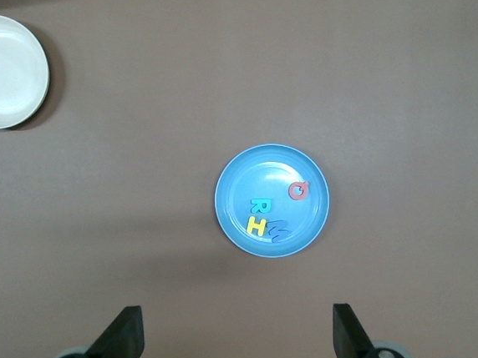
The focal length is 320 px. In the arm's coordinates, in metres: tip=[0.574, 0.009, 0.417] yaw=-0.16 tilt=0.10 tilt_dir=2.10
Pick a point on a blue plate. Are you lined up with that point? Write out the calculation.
Blue plate: at (272, 190)
Where the gripper would land: (266, 215)
Offset right in the picture ~ 0.011 m
Offset up in the picture ~ 0.043 m
Picture right, in the arm's axes = (cos(yaw), sin(yaw)) = (cos(-0.16), sin(-0.16)) = (0.987, -0.159)
Picture up, in the arm's axes = (-sin(yaw), cos(yaw)) = (0.159, 0.987)
Move = offset right * picture right + offset up * picture up = 0.011 * (0.987, -0.159) + 0.043 * (0.159, 0.987) = (0.018, 0.041) m
Goal = tip + move = (0.574, 0.009) + (0.018, 0.041) = (0.592, 0.050) m
Distance to move = sqrt(0.018**2 + 0.041**2) = 0.045 m
Lined up (within 0.02 m)? 0.045 >= 0.02, so no
